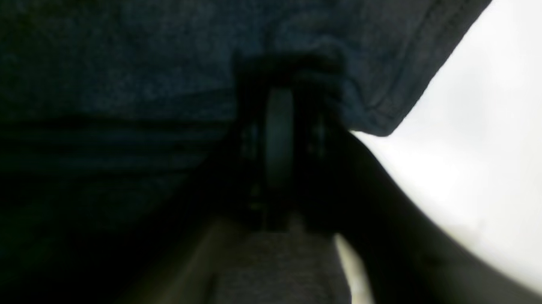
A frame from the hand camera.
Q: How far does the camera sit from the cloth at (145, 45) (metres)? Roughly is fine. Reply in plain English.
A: The estimated depth of the cloth at (145, 45) from the camera is 0.11 metres.
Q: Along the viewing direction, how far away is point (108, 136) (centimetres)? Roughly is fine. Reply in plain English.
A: Point (108, 136) appears at a camera distance of 12 centimetres.
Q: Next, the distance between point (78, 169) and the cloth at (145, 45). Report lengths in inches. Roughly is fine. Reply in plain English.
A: The straight-line distance between point (78, 169) and the cloth at (145, 45) is 2 inches.
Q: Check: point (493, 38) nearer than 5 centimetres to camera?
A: No.
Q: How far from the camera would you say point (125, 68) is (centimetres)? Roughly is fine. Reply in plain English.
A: The distance between the lens and point (125, 68) is 11 centimetres.
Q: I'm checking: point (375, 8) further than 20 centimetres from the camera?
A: No.
